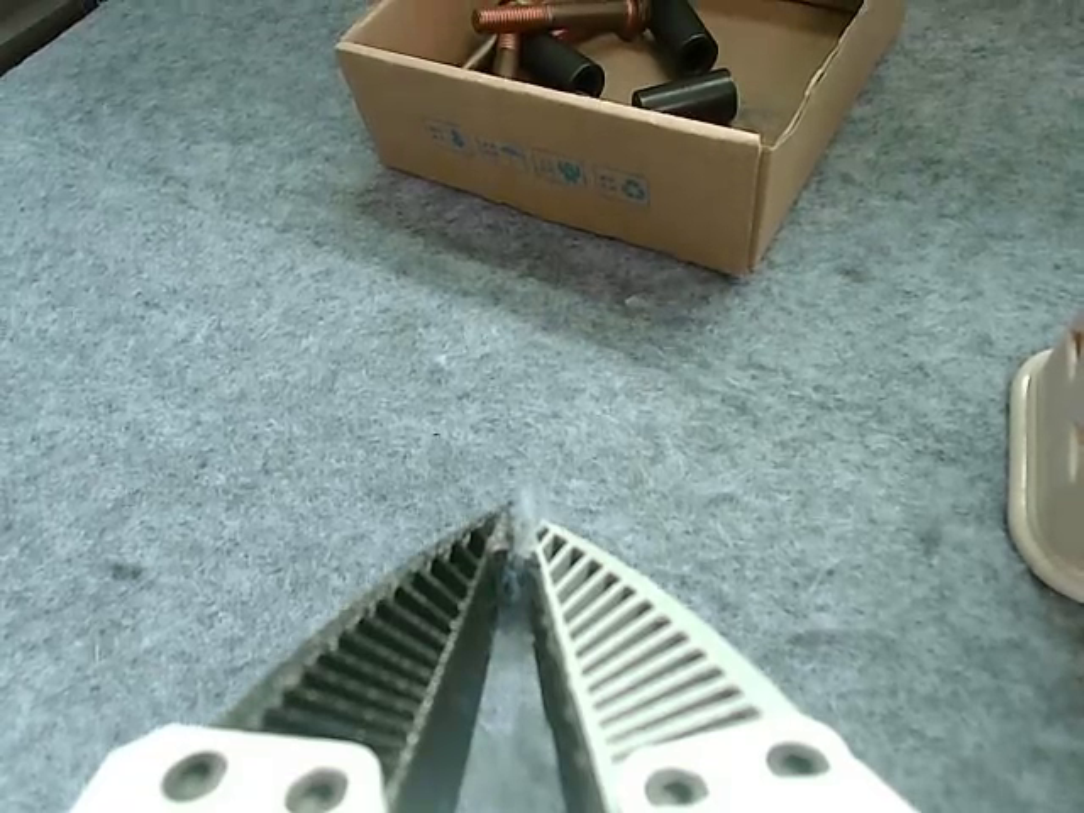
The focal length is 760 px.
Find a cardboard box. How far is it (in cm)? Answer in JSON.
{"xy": [702, 193], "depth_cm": 21.8}
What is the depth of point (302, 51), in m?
0.35
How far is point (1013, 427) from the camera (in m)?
0.20
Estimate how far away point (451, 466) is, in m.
0.22
